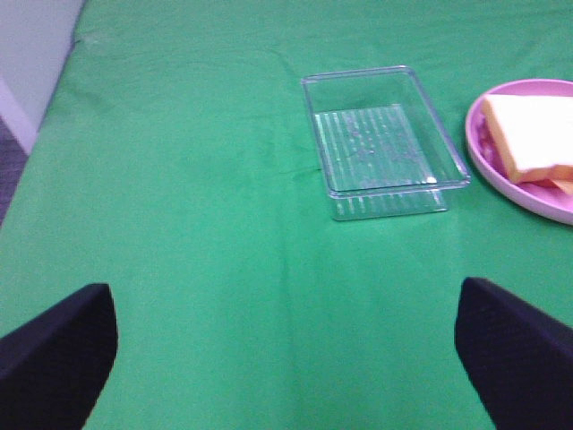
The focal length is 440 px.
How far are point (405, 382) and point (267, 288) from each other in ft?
0.448

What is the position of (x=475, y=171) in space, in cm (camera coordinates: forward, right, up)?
(48.4, 20.7, 2.6)

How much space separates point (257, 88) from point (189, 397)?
39.3 cm

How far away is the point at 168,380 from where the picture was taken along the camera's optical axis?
0.350m

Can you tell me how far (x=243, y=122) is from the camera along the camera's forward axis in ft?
1.802

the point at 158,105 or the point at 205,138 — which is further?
the point at 158,105

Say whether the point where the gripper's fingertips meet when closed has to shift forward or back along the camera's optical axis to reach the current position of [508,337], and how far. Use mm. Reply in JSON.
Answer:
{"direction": "back", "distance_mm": 24}

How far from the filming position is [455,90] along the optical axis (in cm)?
57.8

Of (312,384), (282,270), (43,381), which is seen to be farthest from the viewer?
(282,270)

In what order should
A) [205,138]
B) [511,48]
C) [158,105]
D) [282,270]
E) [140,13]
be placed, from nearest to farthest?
1. [282,270]
2. [205,138]
3. [158,105]
4. [511,48]
5. [140,13]

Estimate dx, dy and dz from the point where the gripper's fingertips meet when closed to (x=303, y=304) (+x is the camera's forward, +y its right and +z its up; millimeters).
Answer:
(268, 16, -64)

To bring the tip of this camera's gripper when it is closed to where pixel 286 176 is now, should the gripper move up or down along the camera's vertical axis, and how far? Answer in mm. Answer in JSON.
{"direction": "up", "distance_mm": 52}

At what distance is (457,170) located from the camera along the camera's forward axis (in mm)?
426

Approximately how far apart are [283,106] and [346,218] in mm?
195

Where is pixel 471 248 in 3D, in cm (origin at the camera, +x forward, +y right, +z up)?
(42.1, 17.6, -5.0)

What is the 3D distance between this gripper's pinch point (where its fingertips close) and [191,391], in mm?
264

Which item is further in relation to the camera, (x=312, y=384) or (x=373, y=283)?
(x=373, y=283)

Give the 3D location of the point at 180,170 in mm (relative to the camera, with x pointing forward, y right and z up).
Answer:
(499, -118, 28)

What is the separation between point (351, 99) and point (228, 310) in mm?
306

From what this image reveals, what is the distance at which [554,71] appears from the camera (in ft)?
1.959

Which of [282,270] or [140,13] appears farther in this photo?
[140,13]

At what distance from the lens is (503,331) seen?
99mm

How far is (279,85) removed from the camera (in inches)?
23.48

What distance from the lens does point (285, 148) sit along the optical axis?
517mm

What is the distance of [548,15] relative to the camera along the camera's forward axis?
69.3 cm

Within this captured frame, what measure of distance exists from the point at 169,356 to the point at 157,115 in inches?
12.44

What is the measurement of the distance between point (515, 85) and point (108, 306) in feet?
1.776
